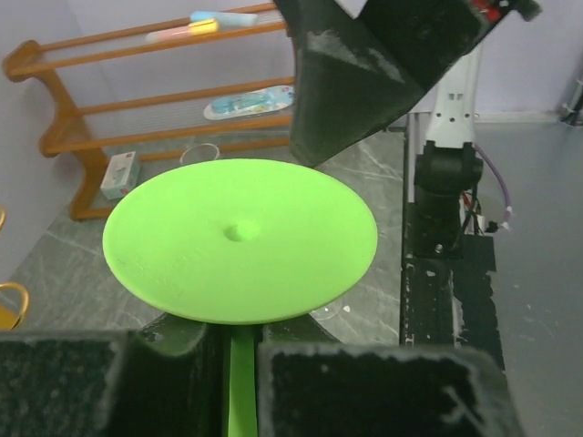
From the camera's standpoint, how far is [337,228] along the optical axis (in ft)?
0.350

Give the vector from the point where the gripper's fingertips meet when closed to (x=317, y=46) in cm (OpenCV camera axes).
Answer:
(2.6, -9.0, 1.5)

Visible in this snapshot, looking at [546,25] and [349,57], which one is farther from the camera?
[546,25]

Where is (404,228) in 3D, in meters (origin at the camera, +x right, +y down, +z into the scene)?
(0.185, 0.016, 0.657)

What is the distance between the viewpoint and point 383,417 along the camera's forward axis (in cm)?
3.1

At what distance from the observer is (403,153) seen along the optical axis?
0.784 metres

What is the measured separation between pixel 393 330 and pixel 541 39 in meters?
0.581

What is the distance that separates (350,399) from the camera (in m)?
0.032

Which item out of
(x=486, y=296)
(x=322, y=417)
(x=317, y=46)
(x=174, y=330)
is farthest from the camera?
(x=486, y=296)

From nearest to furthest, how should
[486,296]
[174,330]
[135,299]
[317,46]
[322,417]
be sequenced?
1. [322,417]
2. [174,330]
3. [317,46]
4. [486,296]
5. [135,299]

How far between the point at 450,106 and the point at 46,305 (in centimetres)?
70.8

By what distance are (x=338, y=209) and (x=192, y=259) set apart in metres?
0.043

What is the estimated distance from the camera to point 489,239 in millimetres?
612

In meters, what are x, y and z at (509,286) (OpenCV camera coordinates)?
(0.299, 0.093, 0.556)

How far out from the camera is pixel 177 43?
1.935ft

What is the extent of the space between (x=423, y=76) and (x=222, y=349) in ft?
0.523

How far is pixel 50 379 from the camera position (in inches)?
1.22

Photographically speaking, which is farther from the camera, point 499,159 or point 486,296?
point 499,159

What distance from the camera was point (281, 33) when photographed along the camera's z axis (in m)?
0.778

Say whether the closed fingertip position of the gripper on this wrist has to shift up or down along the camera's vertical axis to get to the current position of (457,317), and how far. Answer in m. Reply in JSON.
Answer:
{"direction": "down", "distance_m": 0.113}

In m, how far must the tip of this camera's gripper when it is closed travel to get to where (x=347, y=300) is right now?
0.452

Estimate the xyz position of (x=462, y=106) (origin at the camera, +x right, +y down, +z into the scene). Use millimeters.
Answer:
(218, -143, 519)

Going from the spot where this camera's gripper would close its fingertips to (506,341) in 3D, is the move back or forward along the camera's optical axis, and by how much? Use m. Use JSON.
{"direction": "forward", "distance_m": 0.357}

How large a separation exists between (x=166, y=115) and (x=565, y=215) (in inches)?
27.81

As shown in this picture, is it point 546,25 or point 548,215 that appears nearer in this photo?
point 548,215

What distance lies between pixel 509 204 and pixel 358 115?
1.946 ft

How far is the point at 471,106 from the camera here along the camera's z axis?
0.518 meters
